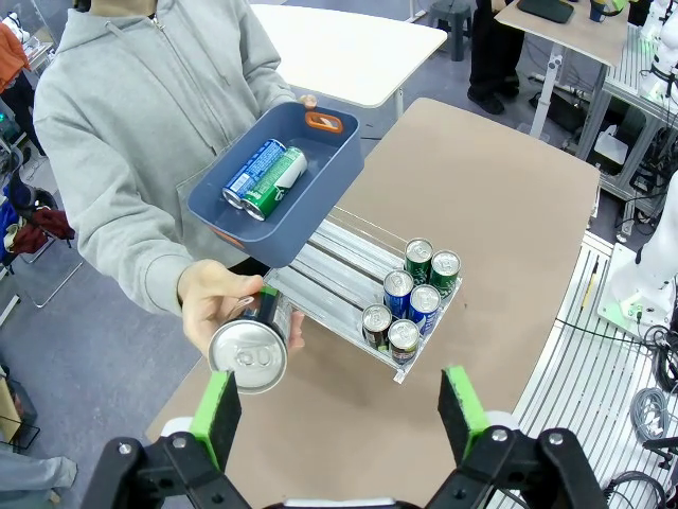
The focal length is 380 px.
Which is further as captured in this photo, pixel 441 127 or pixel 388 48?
pixel 388 48

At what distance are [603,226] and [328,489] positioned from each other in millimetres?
1953

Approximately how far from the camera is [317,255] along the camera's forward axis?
85.8 cm

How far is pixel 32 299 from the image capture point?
1.972 metres

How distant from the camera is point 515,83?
94.35 inches

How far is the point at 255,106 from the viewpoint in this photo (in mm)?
742

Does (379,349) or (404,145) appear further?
(404,145)

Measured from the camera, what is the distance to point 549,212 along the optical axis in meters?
0.840

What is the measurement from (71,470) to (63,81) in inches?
75.68

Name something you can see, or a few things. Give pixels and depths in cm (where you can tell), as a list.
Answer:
- held dark can (251, 356)
- blue can (253, 172): 63.9 cm
- green can (275, 182): 62.0 cm

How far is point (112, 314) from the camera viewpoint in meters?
1.888

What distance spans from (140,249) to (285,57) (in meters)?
1.153

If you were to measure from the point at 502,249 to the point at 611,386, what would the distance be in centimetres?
45.4

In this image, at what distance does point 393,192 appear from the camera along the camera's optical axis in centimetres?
92.3

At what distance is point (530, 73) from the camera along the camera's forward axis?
252.4cm

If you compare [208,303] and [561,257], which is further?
[561,257]

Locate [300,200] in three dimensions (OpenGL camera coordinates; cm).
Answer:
(-5.9, 8.2, -55.1)

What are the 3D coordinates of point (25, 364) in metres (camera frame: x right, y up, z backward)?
(-2.015, -0.685, -1.771)
